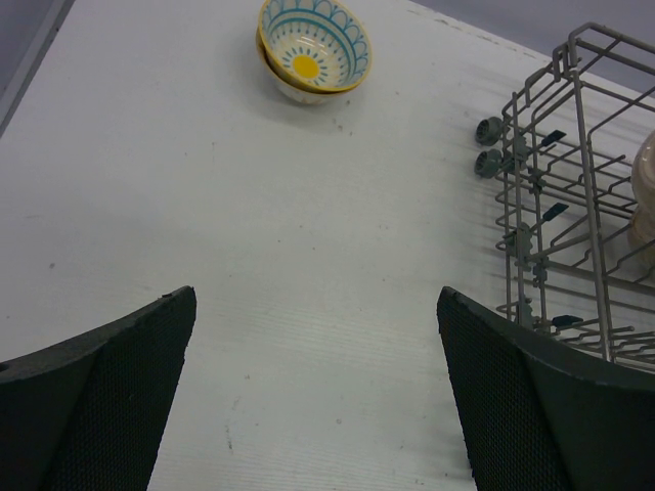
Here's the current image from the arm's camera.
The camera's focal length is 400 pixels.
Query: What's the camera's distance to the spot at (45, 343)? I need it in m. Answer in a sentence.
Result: From the lens, the spot at (45, 343) is about 0.315 m away.
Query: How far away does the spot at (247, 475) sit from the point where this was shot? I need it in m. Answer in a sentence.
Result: Relative to the camera, the spot at (247, 475) sits at a depth of 0.326 m.
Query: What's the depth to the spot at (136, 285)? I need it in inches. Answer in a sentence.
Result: The distance from the camera to the spot at (136, 285) is 13.7 in.
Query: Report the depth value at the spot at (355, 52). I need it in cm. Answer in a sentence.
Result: From where the picture was taken, the spot at (355, 52) is about 43.3 cm away.
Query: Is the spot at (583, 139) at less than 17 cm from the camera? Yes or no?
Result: No.
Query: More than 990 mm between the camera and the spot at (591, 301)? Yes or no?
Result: No.
